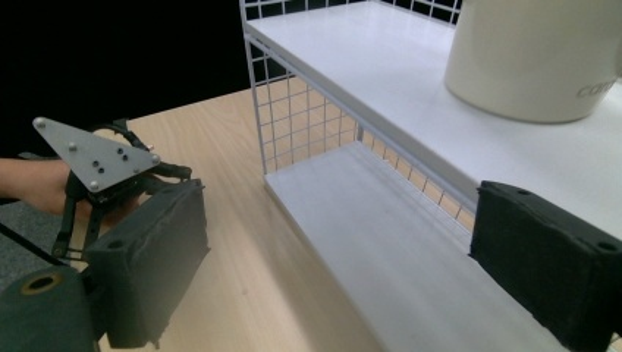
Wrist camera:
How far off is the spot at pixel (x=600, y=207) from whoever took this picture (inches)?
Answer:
Approximately 4.5 in.
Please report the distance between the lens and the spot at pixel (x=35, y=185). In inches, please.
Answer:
The camera is 12.3 in from the spot at pixel (x=35, y=185).
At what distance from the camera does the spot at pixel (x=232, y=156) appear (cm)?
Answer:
Looks like 47.5 cm.
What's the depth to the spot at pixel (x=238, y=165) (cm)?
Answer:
45.9 cm from the camera.
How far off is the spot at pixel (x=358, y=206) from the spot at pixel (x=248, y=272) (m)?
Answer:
roughly 0.142 m
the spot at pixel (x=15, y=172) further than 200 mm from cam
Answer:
yes
